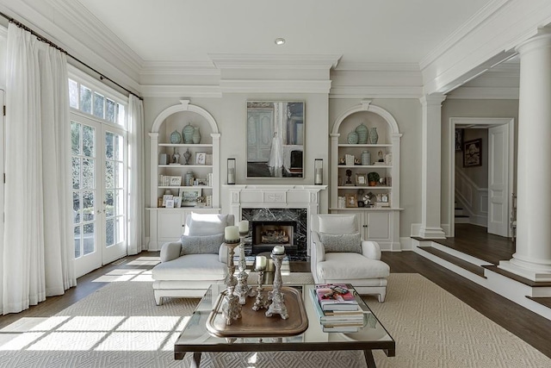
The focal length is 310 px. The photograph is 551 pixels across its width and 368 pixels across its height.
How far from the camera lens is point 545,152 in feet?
10.5

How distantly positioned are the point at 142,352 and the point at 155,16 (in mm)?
3981

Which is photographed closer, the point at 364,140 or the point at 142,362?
the point at 142,362

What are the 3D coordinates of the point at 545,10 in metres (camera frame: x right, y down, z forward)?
(2.70, -1.73, 3.07)

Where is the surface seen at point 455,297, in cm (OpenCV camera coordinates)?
(204, 129, 347)

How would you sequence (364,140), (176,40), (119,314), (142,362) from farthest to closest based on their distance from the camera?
(364,140)
(176,40)
(119,314)
(142,362)

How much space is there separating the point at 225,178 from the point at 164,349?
3441mm

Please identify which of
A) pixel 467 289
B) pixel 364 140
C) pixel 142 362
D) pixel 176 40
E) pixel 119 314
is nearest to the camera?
pixel 142 362

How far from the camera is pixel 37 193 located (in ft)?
10.5

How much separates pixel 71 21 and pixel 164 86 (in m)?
1.97

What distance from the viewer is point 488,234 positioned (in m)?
6.20

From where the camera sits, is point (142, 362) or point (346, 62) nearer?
point (142, 362)

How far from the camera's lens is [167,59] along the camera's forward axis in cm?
550

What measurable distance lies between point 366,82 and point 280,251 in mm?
4630

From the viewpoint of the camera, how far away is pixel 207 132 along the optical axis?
610 cm

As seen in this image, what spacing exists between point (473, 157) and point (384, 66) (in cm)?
423

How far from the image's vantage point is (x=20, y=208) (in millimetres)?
3025

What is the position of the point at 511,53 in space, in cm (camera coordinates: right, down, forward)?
(286, -159, 372)

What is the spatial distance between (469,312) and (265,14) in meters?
4.19

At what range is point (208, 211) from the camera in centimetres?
574

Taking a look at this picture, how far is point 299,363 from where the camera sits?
7.30ft

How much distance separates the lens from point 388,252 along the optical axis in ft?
18.8
